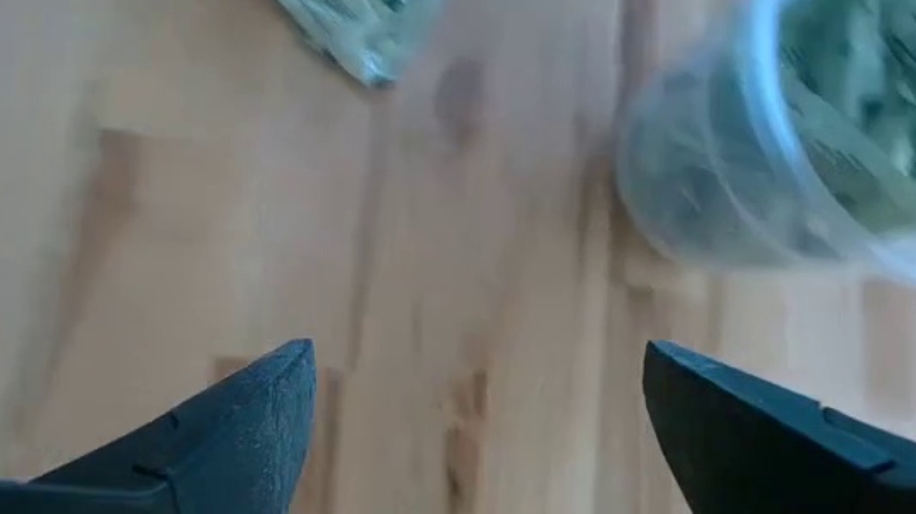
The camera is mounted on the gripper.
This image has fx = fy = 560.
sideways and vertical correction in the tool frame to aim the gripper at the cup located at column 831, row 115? 0.107 meters to the right, 0.041 meters up
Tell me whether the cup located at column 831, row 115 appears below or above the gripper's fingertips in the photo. above
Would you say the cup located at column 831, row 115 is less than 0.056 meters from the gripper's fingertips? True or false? false
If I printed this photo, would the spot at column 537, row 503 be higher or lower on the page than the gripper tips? lower
